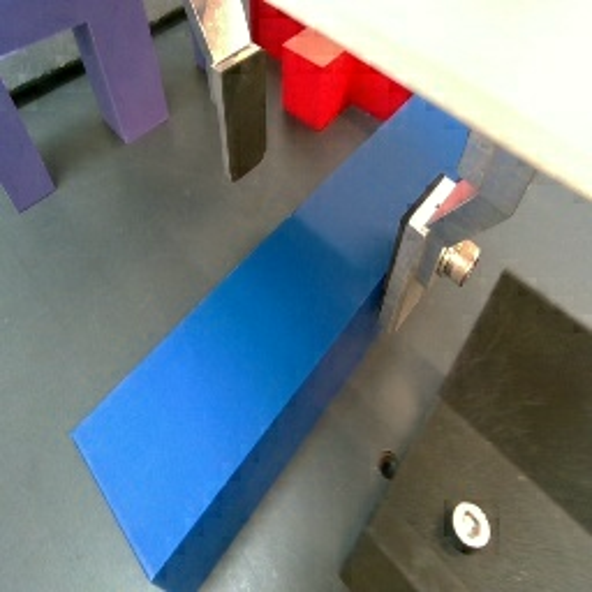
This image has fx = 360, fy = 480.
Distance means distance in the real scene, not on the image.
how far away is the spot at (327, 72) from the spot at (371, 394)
Around 5.4 inches.
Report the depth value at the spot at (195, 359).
Approximately 4.1 inches.
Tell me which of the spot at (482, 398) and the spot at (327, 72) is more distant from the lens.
The spot at (327, 72) is the more distant one.
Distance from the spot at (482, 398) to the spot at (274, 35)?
It's about 8.8 inches.
